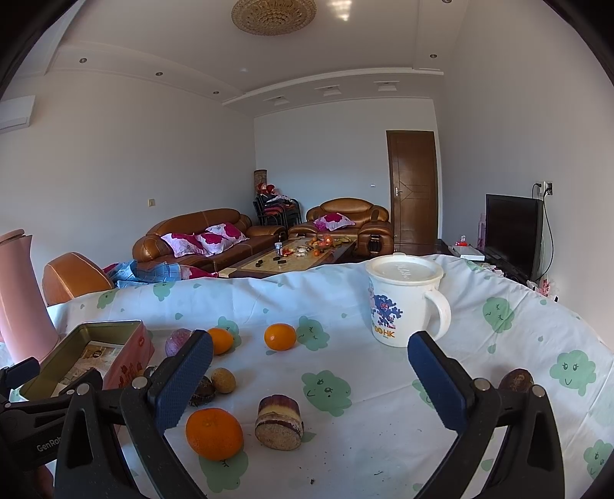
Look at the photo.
1. Determine the distance from the surface at (308,206) to the surface at (176,86).
(1) 4.58m
(2) 3.24m
(3) 2.29m
(4) 6.48m
(2)
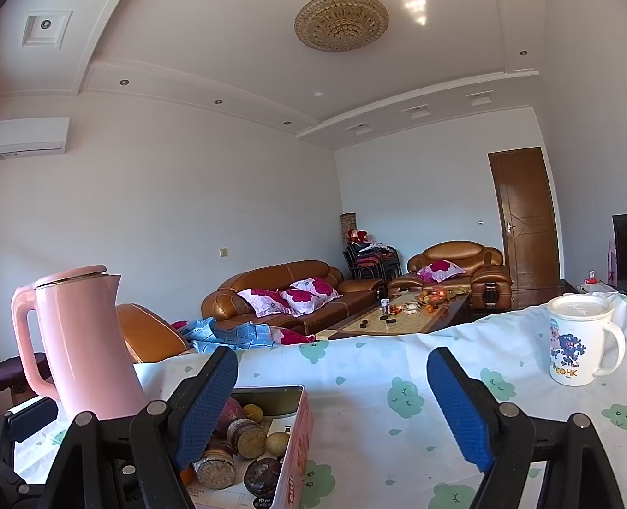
2. Determine the distance from the surface at (337,176) to the surface at (540,274).
(1) 7.24m
(2) 3.80m
(2)
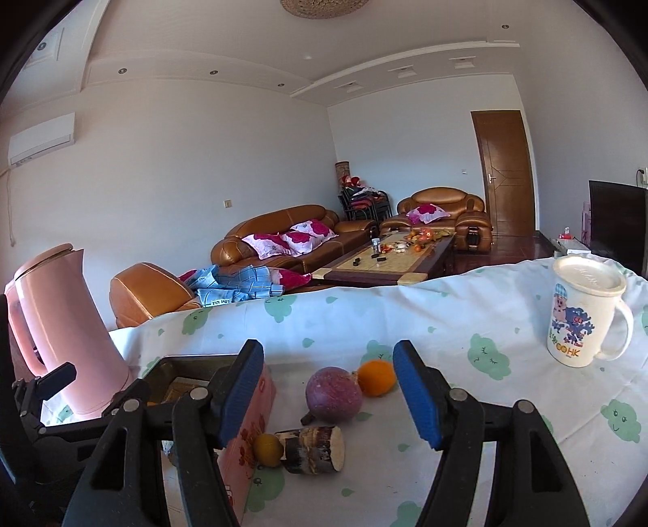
3. Determine the distance from the surface at (167,389) to the surface at (384,346).
(1) 0.16m
(2) 0.28m
(2)
